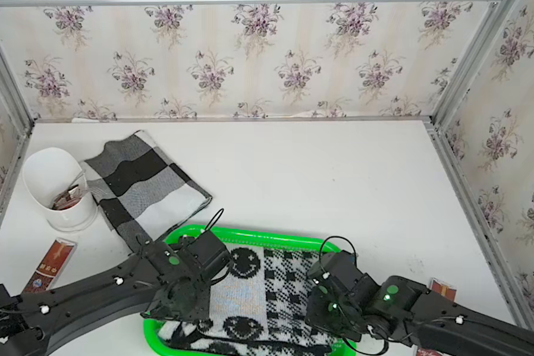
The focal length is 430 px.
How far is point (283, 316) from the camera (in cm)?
81.3
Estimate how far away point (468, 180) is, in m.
1.155
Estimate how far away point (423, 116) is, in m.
1.277
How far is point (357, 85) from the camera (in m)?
1.206
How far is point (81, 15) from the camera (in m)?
1.031
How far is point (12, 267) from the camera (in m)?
0.940
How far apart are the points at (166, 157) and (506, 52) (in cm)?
84.9
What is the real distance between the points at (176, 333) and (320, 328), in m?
0.251
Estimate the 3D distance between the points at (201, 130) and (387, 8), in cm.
56.2
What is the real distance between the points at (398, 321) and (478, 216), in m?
0.679
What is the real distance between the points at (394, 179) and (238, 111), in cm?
45.9
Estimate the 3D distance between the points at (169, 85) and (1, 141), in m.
0.469
